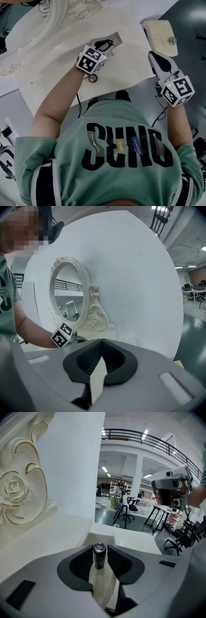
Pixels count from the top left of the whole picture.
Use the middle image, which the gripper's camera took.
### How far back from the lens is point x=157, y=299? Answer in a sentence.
Point x=157, y=299 sits about 295 mm away.

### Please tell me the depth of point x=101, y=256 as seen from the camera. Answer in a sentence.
It's about 331 mm away.

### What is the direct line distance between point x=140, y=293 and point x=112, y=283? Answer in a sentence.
I'd say 177 mm.

